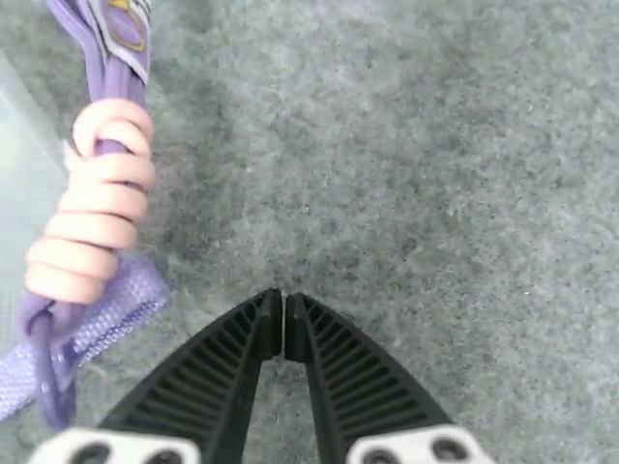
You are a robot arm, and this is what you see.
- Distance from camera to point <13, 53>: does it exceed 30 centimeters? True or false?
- False.
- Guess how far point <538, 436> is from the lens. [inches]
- 5.4 inches.
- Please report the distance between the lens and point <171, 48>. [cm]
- 14.7 centimeters.
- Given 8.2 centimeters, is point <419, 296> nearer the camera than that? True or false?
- False.
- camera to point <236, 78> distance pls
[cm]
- 14.7 centimeters.
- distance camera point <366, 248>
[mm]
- 142 millimeters.
